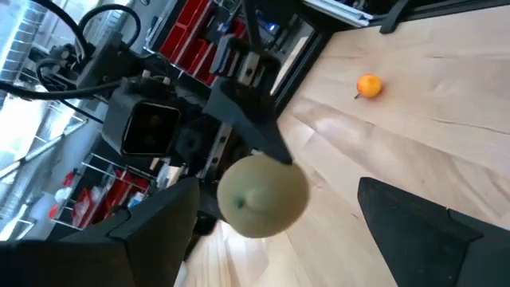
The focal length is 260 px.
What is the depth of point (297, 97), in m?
0.552
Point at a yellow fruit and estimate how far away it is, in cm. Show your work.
Position in the image: (263, 187)
Edges: (223, 214), (304, 174)
Size in the image = √((304 − 223)² + (214 − 174)²) = 90 px
True size ≈ 5.3 cm
Depth = focal length × true size / size in the image = 260 × 5.3 / 90 = 15.3 cm
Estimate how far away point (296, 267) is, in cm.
31.2
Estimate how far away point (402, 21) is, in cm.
36.9
